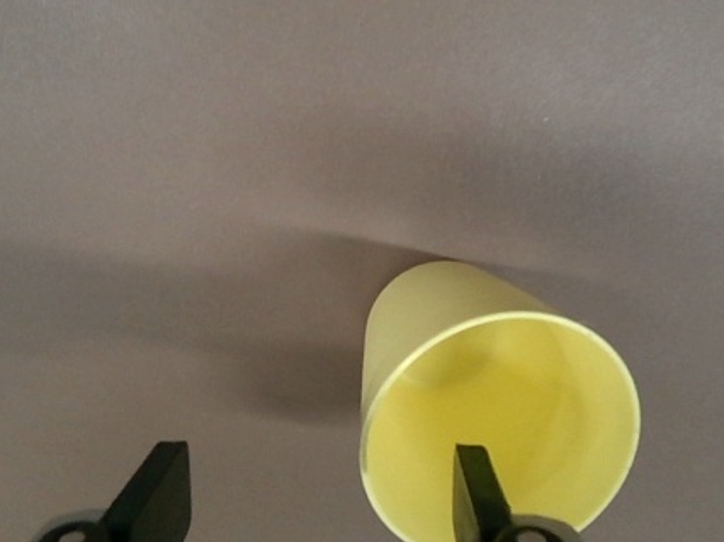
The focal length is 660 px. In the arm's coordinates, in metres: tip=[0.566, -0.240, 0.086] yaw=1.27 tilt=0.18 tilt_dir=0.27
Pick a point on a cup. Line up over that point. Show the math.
Cup: pixel (469, 362)
Spot straight below the gripper: (310, 361)
Gap right in the image: about 0.060 m
Gap up in the image: about 0.000 m
Image right, in the arm's axes = (cos(yaw), sin(yaw)) = (cos(1.27), sin(1.27)) = (0.296, 0.955)
Image up, in the arm's axes = (-sin(yaw), cos(yaw)) = (-0.955, 0.296)
Move = gap right * image right + gap up * image up = 0.060 * (0.296, 0.955) + 0.000 * (-0.955, 0.296) = (0.018, 0.057) m
New position = tip + move = (0.566, -0.240) + (0.018, 0.057) = (0.584, -0.183) m
Length of the move = sqrt(0.018^2 + 0.057^2) = 0.060 m
Already lined up (within 0.02 m)? 0.060 >= 0.02, so no
